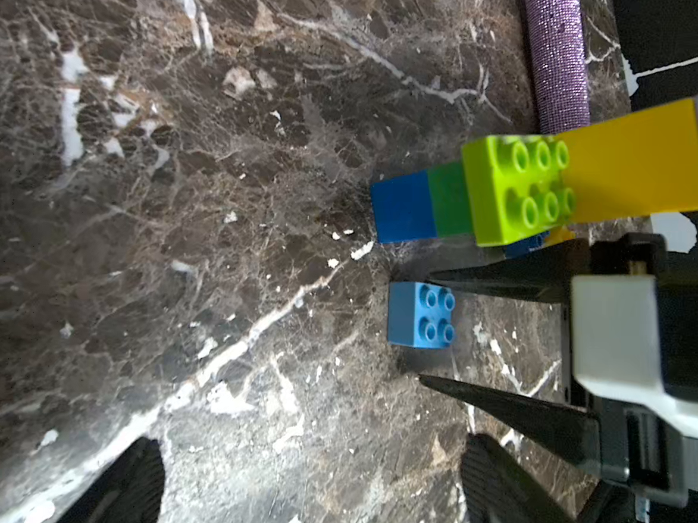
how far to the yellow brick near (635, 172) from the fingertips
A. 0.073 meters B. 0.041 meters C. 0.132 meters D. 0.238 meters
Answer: C. 0.132 meters
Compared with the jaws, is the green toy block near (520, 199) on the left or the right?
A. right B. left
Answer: A. right
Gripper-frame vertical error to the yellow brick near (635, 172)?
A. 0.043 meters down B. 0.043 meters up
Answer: B. 0.043 meters up
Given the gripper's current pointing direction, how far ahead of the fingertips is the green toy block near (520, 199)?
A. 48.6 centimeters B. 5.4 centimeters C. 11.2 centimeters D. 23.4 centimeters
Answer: B. 5.4 centimeters
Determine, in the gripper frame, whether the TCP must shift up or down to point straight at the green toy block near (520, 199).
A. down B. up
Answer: B. up
